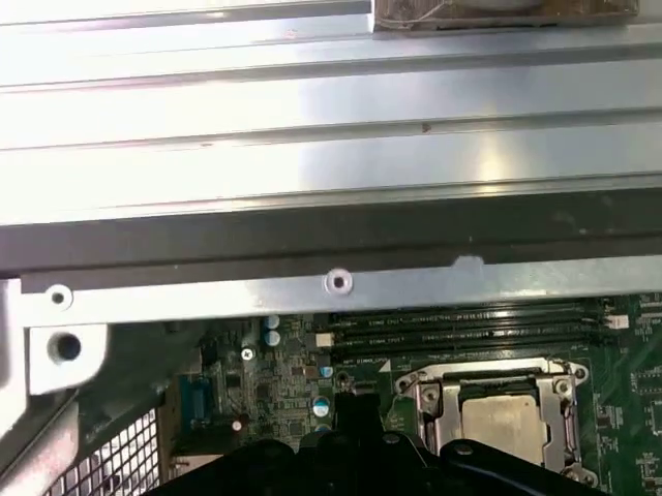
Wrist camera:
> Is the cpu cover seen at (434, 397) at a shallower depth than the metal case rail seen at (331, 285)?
No.
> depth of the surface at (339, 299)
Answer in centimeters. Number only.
7.2
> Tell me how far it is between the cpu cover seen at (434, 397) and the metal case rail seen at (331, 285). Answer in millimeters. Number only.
163
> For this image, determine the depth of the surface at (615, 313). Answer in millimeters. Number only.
203
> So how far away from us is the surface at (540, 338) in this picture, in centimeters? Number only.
21.6
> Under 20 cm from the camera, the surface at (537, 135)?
No.
